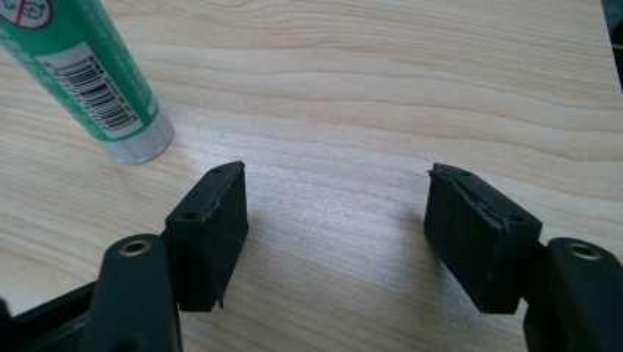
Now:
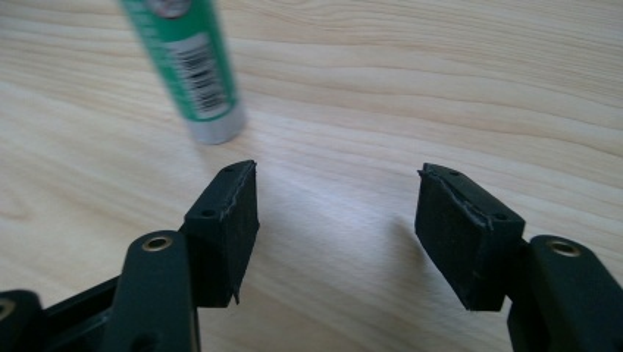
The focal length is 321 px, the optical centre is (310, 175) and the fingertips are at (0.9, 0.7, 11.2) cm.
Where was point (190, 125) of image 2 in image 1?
[103, 145]
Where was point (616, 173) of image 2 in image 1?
[563, 177]
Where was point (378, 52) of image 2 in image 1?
[320, 55]
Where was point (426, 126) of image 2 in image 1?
[367, 134]
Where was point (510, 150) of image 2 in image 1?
[455, 156]
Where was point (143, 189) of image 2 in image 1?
[52, 219]
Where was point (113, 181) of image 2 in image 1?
[18, 211]
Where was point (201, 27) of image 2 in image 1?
[80, 37]
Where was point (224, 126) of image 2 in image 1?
[143, 144]
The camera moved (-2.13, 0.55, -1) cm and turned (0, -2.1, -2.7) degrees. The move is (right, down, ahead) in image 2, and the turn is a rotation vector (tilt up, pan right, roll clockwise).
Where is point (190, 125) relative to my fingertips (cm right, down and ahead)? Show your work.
In image 1: (103, 145)
Lens distortion: small
With the camera's turn undone = (103, 145) rotated by (0, 2.1, 2.7) degrees = (121, 136)
Disparity in x = 121 - 190 = -69 px
Pixels from centre = 121 - 310 = -189 px
Depth = (focal length · move right - pixels from centre · move ahead) / disparity = (321 · (-2.13) - (-189) · (-1)) / (-69) = (-683.73 - 189) / (-69) = -872.73 / (-69) = 12.6 cm
Right of the camera = (x - centre x) · depth / focal length = (190 - 310) · 12.6 / 321 = -4.7 cm
Down from the camera = (y - centre y) · depth / focal length = (125 - 175) · 12.6 / 321 = -2.0 cm
From the fingertips = (right, down, depth) - fingertips = (-4.7, -2.0, 12.6) - (0.9, 0.7, 11.2) = (-5.6, -2.7, 1.4) cm
Between the fingers? no
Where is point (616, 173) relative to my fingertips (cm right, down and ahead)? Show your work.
In image 1: (563, 177)
Lens distortion: small
With the camera's turn undone = (563, 177) rotated by (0, 2.1, 2.7) degrees = (582, 190)
Disparity in x = 582 - 616 = -34 px
Pixels from centre = 582 - 310 = 272 px
Depth = (focal length · move right - pixels from centre · move ahead) / disparity = (321 · (-2.13) - 272 · (-1)) / (-34) = (-683.73 - (-272)) / (-34) = -411.73 / (-34) = 12.1 cm
Right of the camera = (x - centre x) · depth / focal length = (616 - 310) · 12.1 / 321 = 11.5 cm
Down from the camera = (y - centre y) · depth / focal length = (173 - 175) · 12.1 / 321 = -0.1 cm
From the fingertips = (right, down, depth) - fingertips = (11.5, -0.1, 12.1) - (0.9, 0.7, 11.2) = (10.6, -0.8, 0.9) cm
Between the fingers? no
